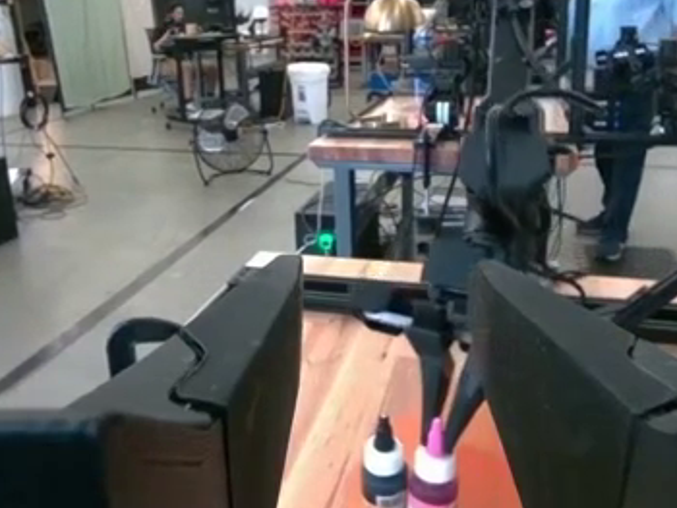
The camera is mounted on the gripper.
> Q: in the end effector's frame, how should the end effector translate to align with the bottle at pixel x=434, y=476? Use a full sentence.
The offset is 2.0 inches to the right and 10.8 inches down.
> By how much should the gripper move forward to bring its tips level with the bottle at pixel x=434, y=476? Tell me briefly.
9.1 inches ahead.
